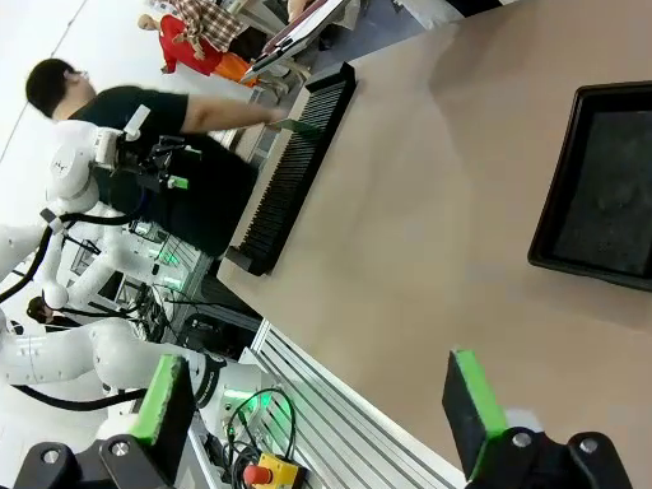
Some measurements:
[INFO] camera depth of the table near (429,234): 56 centimetres
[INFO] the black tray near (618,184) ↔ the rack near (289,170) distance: 73 centimetres
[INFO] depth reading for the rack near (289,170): 98 centimetres
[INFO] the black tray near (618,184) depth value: 35 centimetres
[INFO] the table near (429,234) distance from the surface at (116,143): 65 centimetres
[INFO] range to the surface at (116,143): 85 centimetres
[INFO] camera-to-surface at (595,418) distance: 30 centimetres
